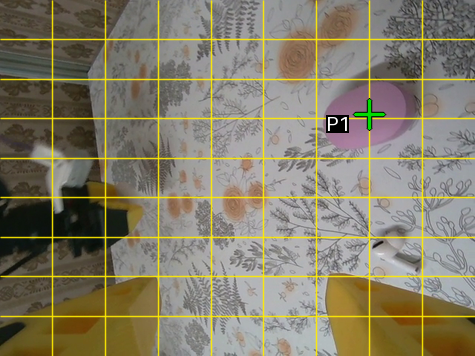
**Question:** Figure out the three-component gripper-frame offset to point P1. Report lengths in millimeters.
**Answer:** 86 millimetres right / 28 millimetres up / 123 millimetres forward.

